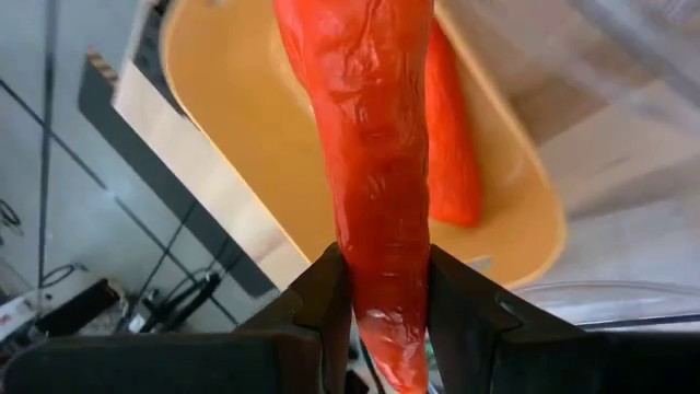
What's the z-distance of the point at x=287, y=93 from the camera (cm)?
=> Close to 25.4 cm.
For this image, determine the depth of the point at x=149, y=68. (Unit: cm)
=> The camera is 29.3 cm from the point at x=149, y=68.
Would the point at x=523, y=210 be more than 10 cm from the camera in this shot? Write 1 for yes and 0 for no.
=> 1
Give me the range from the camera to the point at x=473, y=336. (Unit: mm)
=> 68 mm, roughly.
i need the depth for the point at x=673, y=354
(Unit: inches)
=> Estimated at 1.4 in.
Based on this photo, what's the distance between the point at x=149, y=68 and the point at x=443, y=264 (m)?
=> Around 0.308 m.
